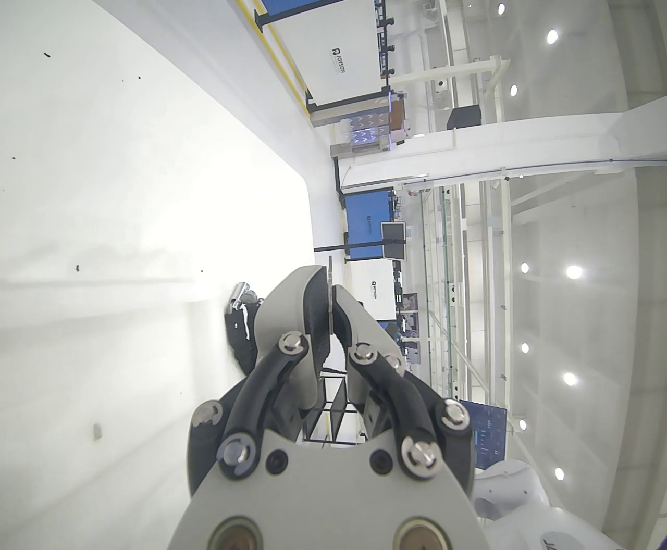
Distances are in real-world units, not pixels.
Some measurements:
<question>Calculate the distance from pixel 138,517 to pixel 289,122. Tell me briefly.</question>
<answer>The distance separating pixel 138,517 and pixel 289,122 is roughly 3116 millimetres.</answer>
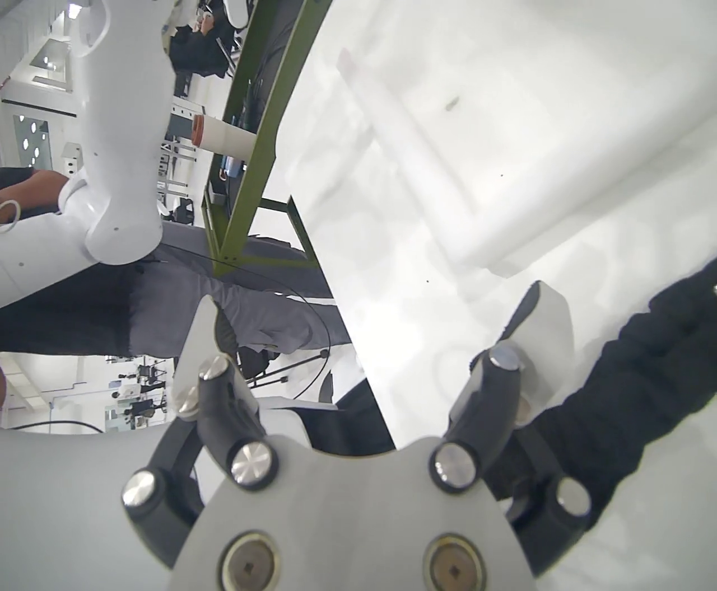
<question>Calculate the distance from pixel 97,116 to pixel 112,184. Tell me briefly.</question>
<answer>The distance separating pixel 97,116 and pixel 112,184 is roughly 89 millimetres.</answer>
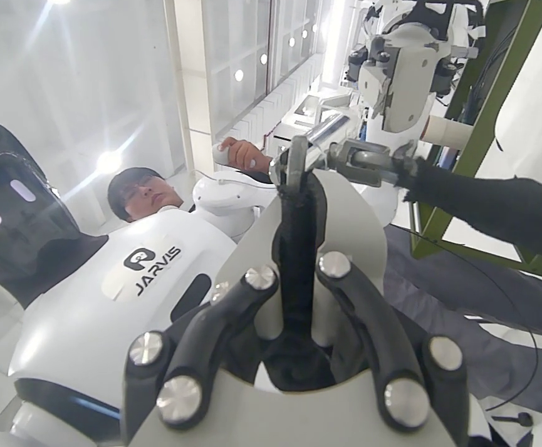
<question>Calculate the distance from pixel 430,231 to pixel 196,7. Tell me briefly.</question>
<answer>The distance separating pixel 430,231 and pixel 196,7 is roughly 4220 millimetres.</answer>
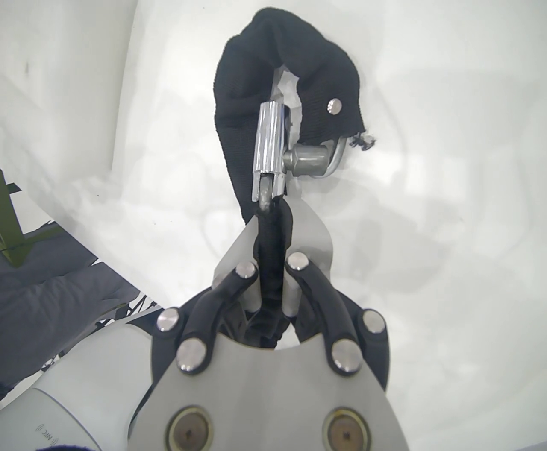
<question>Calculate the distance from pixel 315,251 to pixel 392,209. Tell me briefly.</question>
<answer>The distance separating pixel 315,251 and pixel 392,209 is roughly 65 millimetres.</answer>
